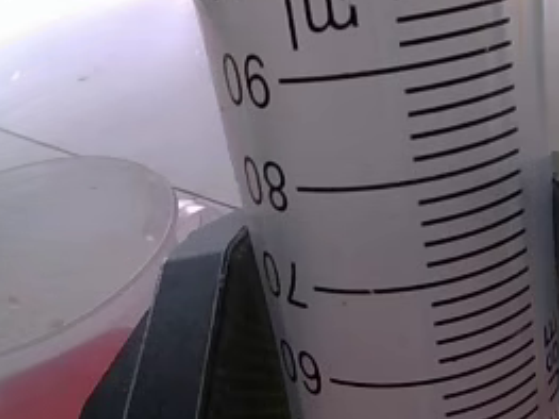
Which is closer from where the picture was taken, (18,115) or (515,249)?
(515,249)

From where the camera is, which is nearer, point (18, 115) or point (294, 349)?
point (294, 349)

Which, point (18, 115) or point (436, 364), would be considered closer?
point (436, 364)

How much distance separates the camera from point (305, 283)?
86 millimetres

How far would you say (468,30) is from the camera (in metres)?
0.074

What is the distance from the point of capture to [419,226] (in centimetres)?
8.0

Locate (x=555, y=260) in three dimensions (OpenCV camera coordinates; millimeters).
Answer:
(30, 5, 90)

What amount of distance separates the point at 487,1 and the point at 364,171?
0.019 meters

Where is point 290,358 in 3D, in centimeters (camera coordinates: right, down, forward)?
(0.1, 1.6, 9.1)

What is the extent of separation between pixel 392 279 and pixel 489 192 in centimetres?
1.3

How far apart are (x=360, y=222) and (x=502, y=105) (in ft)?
0.057

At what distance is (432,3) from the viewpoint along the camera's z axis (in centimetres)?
7.3

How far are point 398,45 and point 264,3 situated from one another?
0.013 metres

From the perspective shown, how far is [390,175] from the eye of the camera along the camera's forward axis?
0.078 meters

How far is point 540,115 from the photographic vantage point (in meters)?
0.083

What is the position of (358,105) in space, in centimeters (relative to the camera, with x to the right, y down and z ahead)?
(0.7, -1.0, 7.6)

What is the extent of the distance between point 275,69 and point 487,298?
31 millimetres

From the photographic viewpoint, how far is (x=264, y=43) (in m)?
0.078

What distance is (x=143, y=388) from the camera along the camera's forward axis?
0.069 m

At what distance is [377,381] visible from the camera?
0.087 meters
